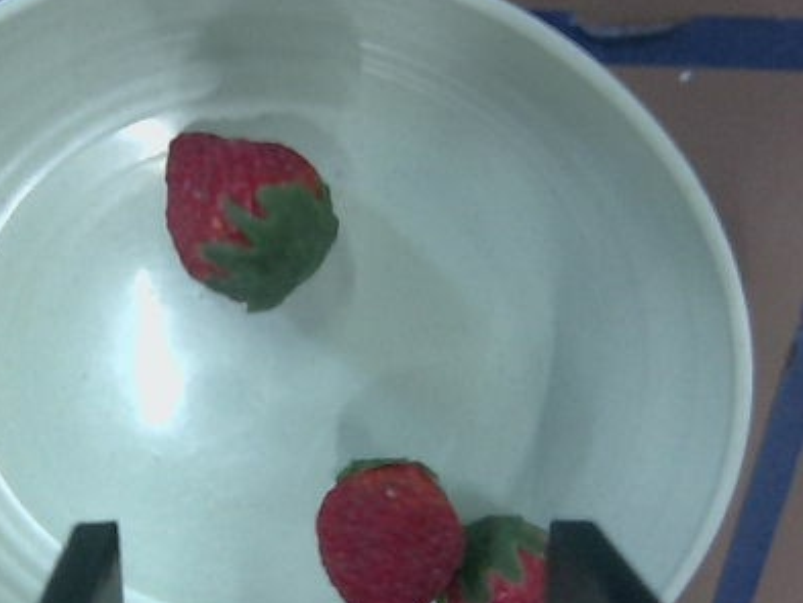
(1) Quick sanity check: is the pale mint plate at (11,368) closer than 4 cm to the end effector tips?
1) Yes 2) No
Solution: 2
